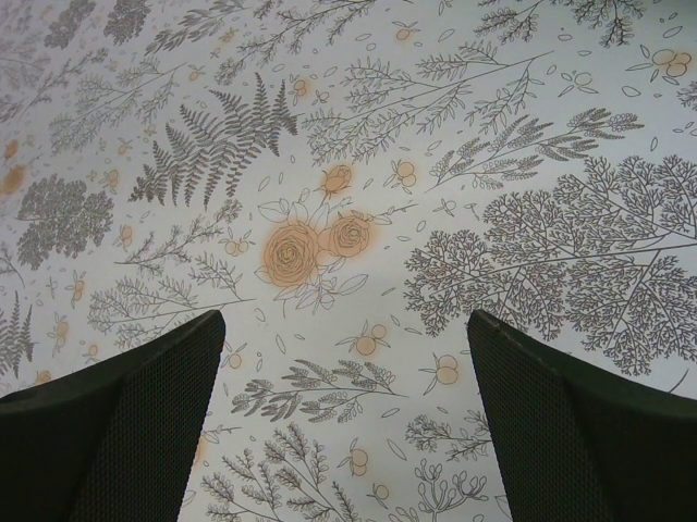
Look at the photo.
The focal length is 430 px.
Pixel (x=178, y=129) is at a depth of 13 inches.
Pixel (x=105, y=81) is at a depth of 15 inches.
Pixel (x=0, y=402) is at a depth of 3 inches.
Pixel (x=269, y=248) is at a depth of 11 inches.
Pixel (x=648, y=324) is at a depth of 8 inches.
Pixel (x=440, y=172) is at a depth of 10 inches.
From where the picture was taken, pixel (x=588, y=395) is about 3 inches away.
